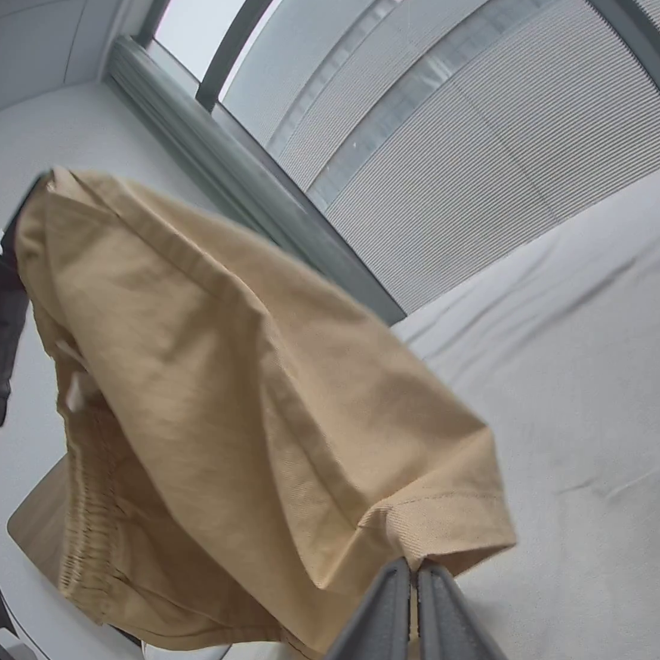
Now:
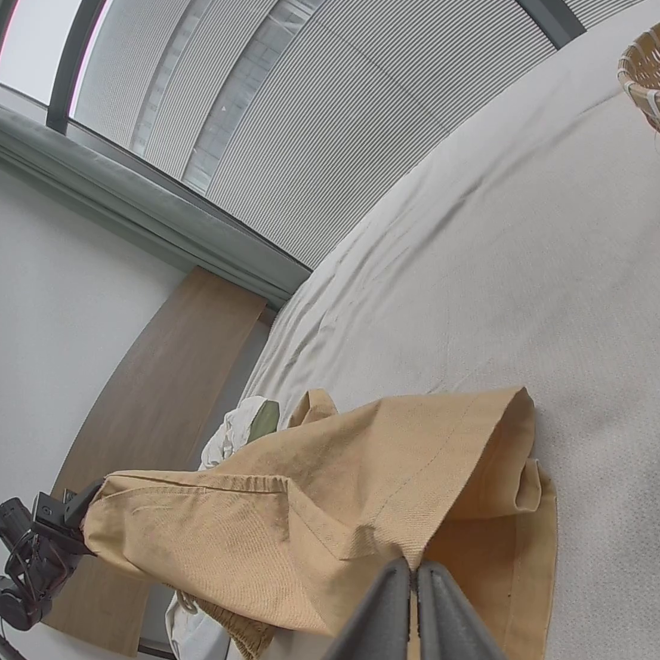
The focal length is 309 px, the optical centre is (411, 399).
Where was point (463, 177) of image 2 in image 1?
[605, 256]
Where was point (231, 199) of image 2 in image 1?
[349, 225]
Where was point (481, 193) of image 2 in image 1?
[633, 276]
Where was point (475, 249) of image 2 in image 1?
[634, 333]
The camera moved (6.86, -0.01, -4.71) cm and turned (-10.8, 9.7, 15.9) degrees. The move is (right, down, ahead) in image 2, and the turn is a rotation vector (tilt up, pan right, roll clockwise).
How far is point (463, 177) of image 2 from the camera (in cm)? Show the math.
Match in image 1: (605, 256)
Lens distortion: too large to triangulate
Estimated depth ≈ 44.9 cm
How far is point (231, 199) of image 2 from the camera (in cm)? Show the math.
Match in image 1: (349, 225)
Lens distortion: too large to triangulate
Estimated depth ≈ 112.3 cm
